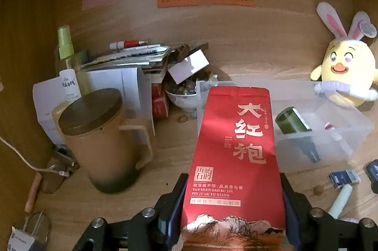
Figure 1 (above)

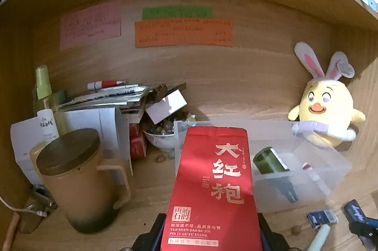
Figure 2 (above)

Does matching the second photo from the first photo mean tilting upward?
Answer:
yes
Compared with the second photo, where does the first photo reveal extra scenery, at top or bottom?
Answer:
bottom
